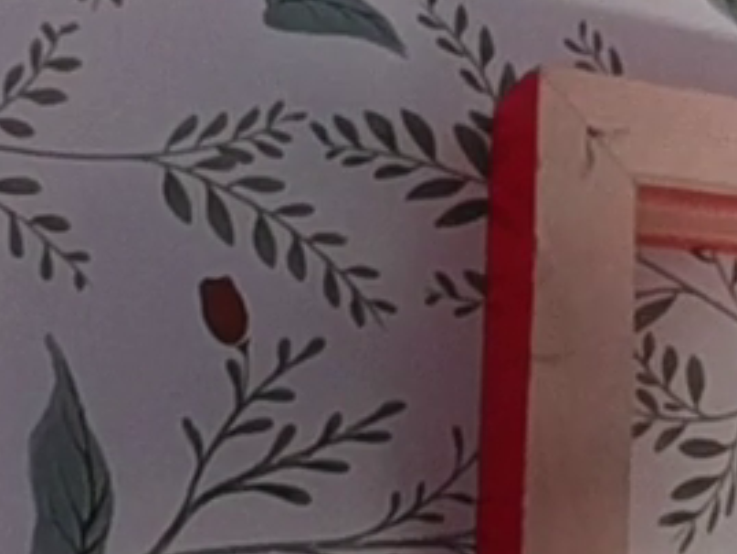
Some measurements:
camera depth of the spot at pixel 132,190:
13.2 centimetres.
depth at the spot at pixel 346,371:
13.4 centimetres.
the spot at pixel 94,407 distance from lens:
12.7 centimetres.
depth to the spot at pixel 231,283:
13.3 centimetres.
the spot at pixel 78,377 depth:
12.7 centimetres.
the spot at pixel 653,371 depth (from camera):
14.3 centimetres.
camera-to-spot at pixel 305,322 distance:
13.4 centimetres.
